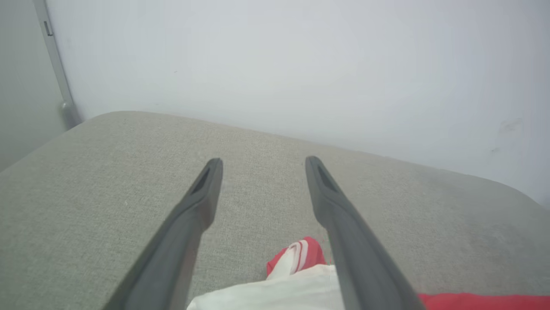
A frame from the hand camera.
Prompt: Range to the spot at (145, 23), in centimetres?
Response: 54.4 centimetres

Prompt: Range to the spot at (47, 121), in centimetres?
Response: 60.9 centimetres

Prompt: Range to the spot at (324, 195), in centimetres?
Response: 8.0 centimetres

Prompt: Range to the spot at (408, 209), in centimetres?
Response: 34.8 centimetres

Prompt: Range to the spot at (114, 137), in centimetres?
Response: 36.8 centimetres

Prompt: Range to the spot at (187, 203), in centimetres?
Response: 7.5 centimetres

